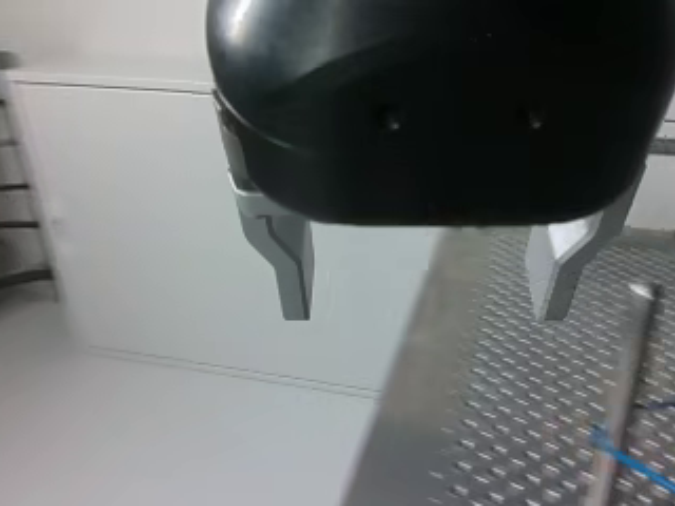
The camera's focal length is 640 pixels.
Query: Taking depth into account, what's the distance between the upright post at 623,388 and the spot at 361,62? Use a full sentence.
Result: The direct distance between the upright post at 623,388 and the spot at 361,62 works out to 239 millimeters.
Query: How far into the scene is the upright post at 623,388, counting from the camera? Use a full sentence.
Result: From the viewpoint of this photo, the upright post at 623,388 is 266 millimeters away.
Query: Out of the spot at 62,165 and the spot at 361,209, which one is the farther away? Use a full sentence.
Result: From the camera's viewpoint, the farther of the spot at 62,165 and the spot at 361,209 is the spot at 62,165.
